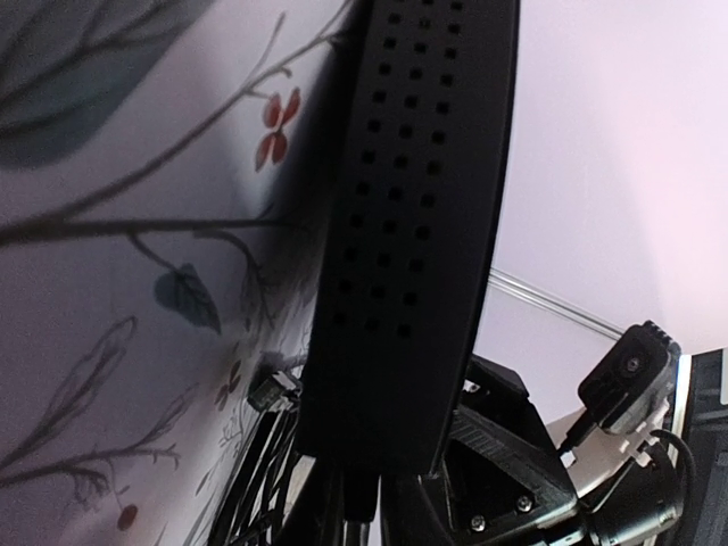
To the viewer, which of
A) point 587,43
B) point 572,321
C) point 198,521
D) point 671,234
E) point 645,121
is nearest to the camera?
point 198,521

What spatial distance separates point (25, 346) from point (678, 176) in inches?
24.65

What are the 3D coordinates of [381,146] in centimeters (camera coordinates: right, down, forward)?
(0.3, -1.9, 5.9)

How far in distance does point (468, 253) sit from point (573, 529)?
0.159m

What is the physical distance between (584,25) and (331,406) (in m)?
0.459

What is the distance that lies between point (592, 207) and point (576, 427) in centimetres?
50.1

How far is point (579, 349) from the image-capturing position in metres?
0.839

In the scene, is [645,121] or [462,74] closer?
[462,74]

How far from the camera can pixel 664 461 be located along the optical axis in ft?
0.564

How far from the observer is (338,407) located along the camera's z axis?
0.063 meters

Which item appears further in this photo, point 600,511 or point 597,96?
point 597,96

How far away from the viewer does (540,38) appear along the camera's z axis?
35.9 centimetres

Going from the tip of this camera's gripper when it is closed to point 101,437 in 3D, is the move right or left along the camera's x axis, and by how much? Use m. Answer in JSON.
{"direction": "left", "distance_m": 0.031}

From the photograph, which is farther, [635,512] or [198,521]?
[635,512]

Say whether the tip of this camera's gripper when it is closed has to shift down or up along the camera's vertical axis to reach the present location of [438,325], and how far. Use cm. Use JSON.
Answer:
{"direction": "up", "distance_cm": 4.3}

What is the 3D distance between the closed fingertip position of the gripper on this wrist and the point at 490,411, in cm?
11.2

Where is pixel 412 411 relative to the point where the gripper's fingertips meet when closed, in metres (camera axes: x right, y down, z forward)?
(0.008, -0.027, -0.030)

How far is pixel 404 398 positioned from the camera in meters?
0.063

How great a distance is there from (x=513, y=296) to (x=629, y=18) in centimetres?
68.8

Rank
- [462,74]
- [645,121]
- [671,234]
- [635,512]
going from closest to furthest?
[462,74]
[635,512]
[645,121]
[671,234]

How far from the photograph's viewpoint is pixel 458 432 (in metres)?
0.127

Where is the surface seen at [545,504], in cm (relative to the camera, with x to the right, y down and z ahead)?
(7.5, 9.7, 12.6)

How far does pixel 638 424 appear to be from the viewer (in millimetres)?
143

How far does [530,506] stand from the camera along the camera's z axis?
128 mm

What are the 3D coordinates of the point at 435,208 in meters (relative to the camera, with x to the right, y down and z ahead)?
(0.012, -0.009, 0.059)

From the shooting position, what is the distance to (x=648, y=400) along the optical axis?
0.142 meters

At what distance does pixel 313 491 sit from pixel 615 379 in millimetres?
170
